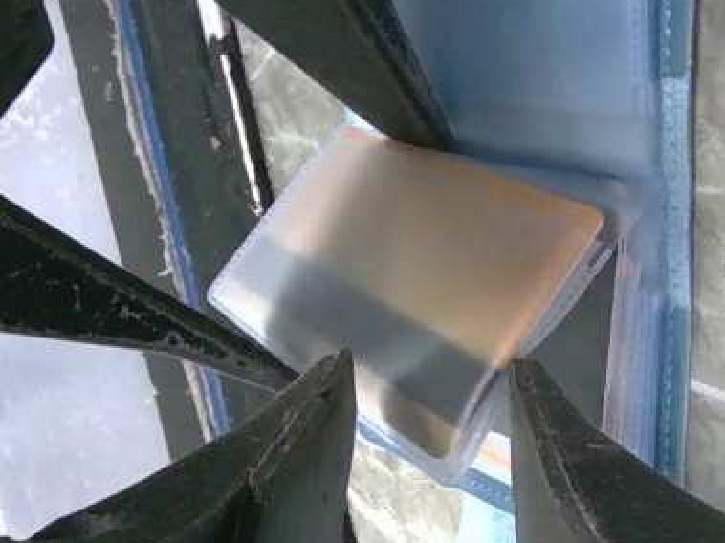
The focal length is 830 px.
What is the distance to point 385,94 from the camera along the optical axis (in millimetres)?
175

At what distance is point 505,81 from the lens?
0.568 feet

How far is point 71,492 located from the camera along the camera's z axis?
494 millimetres

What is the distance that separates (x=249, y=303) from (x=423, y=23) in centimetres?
7.4

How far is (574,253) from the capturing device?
0.492 feet

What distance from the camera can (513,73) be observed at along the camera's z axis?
171 millimetres

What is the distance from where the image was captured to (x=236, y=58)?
0.267 metres

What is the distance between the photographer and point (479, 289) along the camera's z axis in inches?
6.16

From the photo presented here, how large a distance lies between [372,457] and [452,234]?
103 millimetres

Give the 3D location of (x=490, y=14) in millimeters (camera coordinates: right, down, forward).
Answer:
(27, -53, 170)

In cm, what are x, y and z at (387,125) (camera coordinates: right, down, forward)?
(0.6, -3.3, 18.8)

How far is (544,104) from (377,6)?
39 millimetres

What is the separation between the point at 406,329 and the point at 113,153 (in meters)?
0.222

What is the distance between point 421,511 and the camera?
23.2 cm

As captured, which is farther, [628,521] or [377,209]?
[377,209]

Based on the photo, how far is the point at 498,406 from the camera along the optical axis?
5.76 inches

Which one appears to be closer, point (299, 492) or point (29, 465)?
point (299, 492)

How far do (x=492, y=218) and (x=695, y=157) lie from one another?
41 mm

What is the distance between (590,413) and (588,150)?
0.056m

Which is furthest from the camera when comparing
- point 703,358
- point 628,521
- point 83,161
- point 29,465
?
point 29,465

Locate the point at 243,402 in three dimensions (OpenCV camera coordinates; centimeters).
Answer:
(-4.2, 4.7, 30.6)

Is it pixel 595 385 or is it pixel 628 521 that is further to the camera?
pixel 595 385

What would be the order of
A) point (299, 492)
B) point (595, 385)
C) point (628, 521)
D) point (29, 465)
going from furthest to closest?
1. point (29, 465)
2. point (595, 385)
3. point (299, 492)
4. point (628, 521)
